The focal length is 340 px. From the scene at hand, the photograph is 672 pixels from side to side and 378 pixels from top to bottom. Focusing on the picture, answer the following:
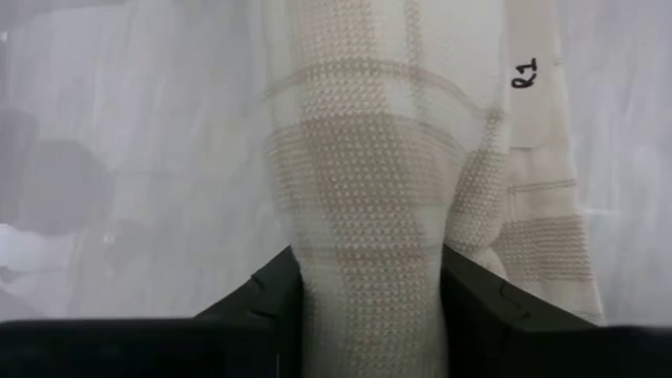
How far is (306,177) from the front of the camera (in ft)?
0.257

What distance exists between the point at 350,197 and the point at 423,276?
25mm

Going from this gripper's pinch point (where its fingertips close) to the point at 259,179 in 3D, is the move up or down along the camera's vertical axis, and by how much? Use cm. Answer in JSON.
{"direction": "up", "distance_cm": 2.2}

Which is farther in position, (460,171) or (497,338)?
(460,171)

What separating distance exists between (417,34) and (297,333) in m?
0.079

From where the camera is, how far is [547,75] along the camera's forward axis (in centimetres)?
11.5

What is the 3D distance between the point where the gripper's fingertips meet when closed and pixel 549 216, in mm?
61

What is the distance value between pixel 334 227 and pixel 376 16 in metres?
0.051

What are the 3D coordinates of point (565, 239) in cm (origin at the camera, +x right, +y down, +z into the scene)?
(7.5, 1.6, 11.2)

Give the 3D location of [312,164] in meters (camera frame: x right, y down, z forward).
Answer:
(-0.006, -0.006, 0.077)

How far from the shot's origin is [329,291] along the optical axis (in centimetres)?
7.7

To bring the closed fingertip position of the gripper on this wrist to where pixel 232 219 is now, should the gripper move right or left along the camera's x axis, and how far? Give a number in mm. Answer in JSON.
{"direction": "left", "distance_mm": 45}

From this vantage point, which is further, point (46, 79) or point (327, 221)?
point (46, 79)

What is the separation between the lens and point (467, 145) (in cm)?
10.5

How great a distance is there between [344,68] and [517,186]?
7.5 centimetres

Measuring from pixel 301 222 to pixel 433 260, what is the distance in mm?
32

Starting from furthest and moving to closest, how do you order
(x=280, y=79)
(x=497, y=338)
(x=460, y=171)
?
(x=460, y=171) > (x=280, y=79) > (x=497, y=338)

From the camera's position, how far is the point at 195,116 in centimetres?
11.2

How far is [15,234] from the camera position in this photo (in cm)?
12.7

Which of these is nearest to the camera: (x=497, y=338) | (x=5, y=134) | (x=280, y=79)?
(x=497, y=338)

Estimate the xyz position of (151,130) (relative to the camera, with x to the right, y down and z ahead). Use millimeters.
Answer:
(-64, -21, 115)

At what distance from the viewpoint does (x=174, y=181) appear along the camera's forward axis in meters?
0.114

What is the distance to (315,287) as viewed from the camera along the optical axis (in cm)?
7.9

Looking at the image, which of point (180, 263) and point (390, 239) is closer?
point (390, 239)

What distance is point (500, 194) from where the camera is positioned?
112 millimetres

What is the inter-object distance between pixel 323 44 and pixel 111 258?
0.340ft

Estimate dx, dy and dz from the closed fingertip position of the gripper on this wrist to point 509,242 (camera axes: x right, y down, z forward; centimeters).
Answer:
(4.8, -0.1, 0.6)
